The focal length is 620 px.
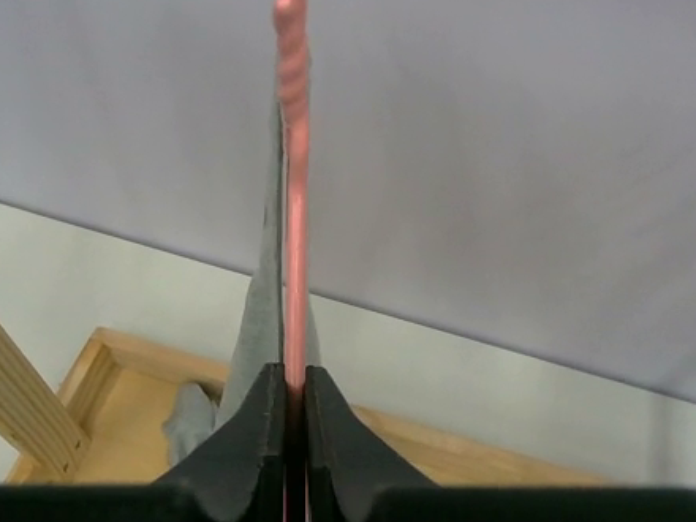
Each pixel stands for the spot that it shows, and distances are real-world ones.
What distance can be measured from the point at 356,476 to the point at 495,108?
38.9 centimetres

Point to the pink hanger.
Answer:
[296, 151]

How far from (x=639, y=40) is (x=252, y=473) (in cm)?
37.5

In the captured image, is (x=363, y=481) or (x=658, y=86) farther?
(x=658, y=86)

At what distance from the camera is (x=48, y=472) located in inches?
19.74

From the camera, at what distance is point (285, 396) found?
0.127m

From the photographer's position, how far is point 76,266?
26.70 inches

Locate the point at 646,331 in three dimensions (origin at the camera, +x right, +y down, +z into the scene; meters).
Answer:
(0.271, 0.065, 0.580)

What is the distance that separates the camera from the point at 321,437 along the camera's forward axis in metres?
0.097

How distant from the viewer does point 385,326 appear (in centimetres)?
66.9

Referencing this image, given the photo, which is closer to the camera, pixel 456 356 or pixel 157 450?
pixel 157 450

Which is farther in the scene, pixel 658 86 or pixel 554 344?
pixel 554 344

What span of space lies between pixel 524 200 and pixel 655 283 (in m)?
0.139

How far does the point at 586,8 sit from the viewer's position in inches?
14.42

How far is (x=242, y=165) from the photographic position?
0.551m

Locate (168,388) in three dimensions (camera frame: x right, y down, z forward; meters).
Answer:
(-0.178, 0.126, 0.595)

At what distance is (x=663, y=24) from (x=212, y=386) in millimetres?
445

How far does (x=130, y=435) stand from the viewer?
1.848ft
